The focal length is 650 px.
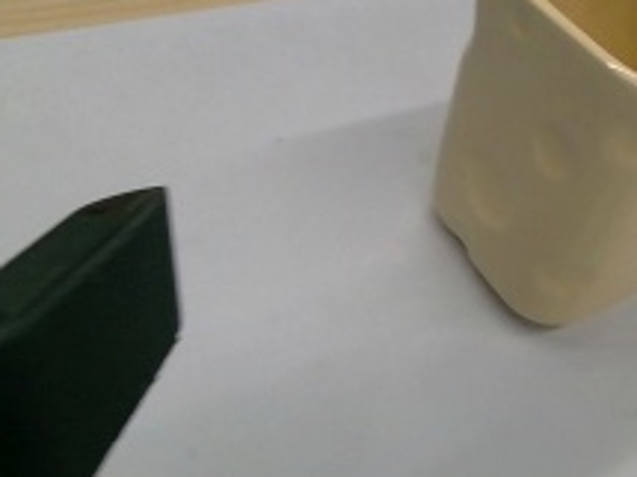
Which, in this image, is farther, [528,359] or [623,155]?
[528,359]

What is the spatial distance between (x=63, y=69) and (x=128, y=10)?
0.224 feet

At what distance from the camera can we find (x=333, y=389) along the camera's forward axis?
0.696ft

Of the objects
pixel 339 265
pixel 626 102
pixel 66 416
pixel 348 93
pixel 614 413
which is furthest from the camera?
pixel 348 93

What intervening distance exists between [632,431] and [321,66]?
0.713 ft

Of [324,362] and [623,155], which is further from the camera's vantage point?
[324,362]

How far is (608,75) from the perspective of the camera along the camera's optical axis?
0.487ft

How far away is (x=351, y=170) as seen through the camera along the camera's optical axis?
276 mm

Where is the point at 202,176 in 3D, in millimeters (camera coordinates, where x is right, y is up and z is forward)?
(-46, 26, 271)

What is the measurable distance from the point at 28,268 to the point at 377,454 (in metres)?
0.144

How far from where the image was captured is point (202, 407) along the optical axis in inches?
8.19

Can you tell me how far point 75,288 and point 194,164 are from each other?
205 mm

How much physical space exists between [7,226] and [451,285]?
0.165 m

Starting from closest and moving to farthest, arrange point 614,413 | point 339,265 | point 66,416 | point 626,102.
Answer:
point 66,416
point 626,102
point 614,413
point 339,265

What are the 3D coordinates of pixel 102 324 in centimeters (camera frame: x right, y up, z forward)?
(-2.5, -1.0, 8.1)

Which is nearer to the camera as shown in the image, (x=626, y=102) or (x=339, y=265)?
(x=626, y=102)

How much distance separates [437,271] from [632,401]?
8.3cm

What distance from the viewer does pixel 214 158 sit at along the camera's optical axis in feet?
0.913

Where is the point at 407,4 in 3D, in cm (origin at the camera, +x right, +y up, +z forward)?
(5.2, 13.5, 36.3)

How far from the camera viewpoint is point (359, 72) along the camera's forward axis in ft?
1.049

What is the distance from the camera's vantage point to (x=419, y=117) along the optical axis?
0.982ft

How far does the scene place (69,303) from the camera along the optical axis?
0.247 feet

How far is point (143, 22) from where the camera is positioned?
34.0 cm
